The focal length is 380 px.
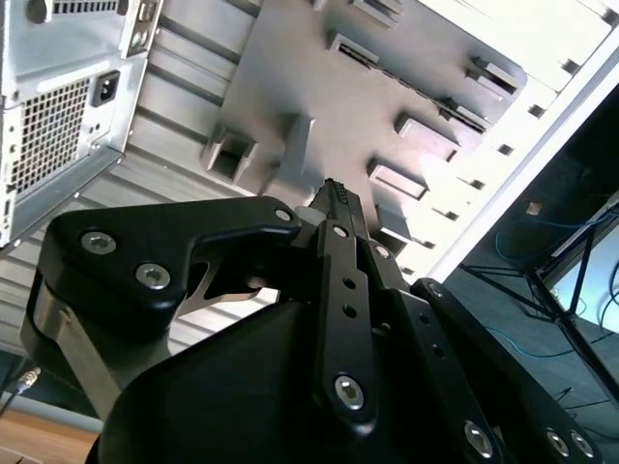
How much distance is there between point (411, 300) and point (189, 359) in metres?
0.060

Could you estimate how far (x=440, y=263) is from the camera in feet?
1.367

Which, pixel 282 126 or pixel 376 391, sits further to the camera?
pixel 282 126

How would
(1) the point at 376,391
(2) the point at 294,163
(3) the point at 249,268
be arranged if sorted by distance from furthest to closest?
(2) the point at 294,163
(3) the point at 249,268
(1) the point at 376,391

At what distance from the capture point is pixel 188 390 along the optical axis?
6.0 centimetres

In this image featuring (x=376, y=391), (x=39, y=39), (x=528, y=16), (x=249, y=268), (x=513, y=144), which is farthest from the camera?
(x=513, y=144)

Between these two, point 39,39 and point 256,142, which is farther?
point 256,142

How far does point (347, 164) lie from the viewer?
353 millimetres

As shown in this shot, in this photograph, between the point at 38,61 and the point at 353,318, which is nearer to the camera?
the point at 353,318

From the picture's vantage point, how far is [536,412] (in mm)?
83

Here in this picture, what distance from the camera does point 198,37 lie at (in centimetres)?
30.9

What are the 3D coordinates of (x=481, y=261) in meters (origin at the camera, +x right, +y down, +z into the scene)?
(0.641, 0.121, 1.416)

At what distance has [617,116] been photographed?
3.642 ft

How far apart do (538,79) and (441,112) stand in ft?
0.270

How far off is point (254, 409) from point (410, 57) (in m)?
0.307

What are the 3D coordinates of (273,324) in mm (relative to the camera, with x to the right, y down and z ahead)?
(-8, 21, 83)

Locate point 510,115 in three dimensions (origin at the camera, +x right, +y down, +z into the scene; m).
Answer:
(0.175, -0.098, 0.330)

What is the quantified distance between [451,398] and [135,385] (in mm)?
57

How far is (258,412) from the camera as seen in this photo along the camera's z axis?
2.45 inches

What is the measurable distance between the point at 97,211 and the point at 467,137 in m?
0.322

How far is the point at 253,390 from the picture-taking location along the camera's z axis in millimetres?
66

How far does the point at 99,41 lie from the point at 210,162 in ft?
0.382

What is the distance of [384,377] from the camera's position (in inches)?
3.25
